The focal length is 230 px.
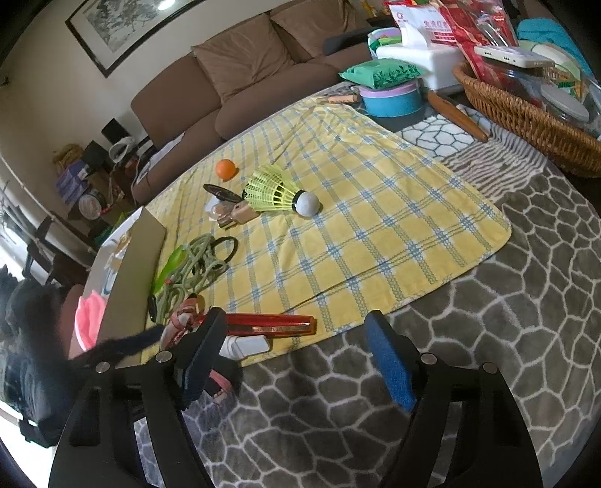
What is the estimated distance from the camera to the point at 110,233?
127.8cm

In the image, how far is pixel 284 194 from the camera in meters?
0.25

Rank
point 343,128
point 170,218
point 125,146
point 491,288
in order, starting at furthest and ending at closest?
point 125,146 → point 170,218 → point 343,128 → point 491,288

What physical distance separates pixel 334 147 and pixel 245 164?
185mm

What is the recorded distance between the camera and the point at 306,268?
0.706 feet

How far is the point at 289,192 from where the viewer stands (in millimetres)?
251

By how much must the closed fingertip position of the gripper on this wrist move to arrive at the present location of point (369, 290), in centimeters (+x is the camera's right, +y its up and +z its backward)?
(5.7, 0.3, -4.5)

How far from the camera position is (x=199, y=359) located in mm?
74

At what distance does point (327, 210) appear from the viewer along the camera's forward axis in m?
0.25

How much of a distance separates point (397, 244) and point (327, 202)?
10.0 cm

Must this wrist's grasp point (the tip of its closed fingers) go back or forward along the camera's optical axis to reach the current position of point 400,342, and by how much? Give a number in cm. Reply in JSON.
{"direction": "back", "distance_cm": 4.4}

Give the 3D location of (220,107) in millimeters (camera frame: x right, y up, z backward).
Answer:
(-499, 942, -1276)

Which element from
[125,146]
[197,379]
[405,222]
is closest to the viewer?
[197,379]

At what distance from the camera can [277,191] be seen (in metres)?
0.25

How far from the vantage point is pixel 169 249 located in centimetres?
36.5

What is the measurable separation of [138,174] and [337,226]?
1390 millimetres

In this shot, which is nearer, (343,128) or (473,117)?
(473,117)

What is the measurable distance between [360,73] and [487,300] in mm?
374

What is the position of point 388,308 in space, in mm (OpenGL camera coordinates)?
(70, -45, -158)

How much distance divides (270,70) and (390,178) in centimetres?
137.1

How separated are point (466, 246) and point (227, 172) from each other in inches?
15.50

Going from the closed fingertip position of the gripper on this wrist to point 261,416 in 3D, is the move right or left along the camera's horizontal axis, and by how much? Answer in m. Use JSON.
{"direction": "left", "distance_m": 0.028}

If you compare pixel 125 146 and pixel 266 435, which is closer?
pixel 266 435

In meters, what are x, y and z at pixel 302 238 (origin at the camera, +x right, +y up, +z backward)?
(0.008, 0.010, -0.240)

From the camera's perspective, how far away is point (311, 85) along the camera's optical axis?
870mm

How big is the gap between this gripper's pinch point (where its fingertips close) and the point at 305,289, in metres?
0.07
